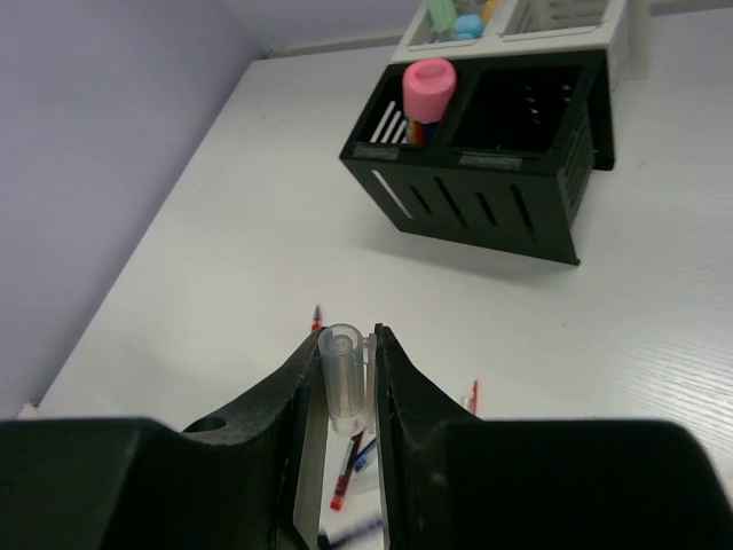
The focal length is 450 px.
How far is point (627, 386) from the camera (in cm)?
32.7
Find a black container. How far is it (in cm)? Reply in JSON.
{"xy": [497, 182], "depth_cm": 32.0}
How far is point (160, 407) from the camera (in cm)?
54.7
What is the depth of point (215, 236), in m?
0.647
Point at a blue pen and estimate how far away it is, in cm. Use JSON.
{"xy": [368, 455], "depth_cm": 39.4}
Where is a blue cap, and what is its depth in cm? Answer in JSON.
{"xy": [470, 25], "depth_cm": 37.0}
